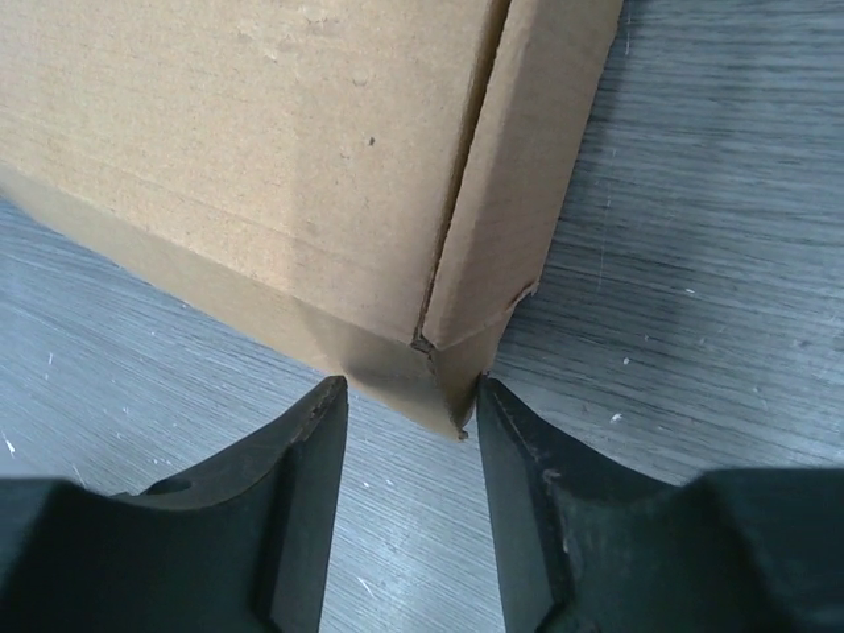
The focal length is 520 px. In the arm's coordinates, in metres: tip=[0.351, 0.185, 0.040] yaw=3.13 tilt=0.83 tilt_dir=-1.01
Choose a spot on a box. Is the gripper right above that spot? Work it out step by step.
Box: at (335, 172)
Going straight down, the gripper lands at: (407, 384)
Gap right in the picture ~ 0.001 m
Gap up in the picture ~ 0.057 m
Picture right, in the arm's axes = (cos(yaw), sin(yaw)) = (cos(3.13), sin(3.13)) = (-1.000, 0.012)
Picture up, in the arm's axes = (-sin(yaw), cos(yaw)) = (-0.012, -1.000)
Move = gap right * picture right + gap up * picture up = 0.001 * (-1.000, 0.012) + 0.057 * (-0.012, -1.000) = (-0.002, -0.057) m
Goal = tip + move = (0.351, 0.185) + (-0.002, -0.057) = (0.349, 0.128) m
Length of the move = sqrt((-0.002)**2 + (-0.057)**2) = 0.057 m
Lined up (within 0.02 m)? 0.057 >= 0.02, so no
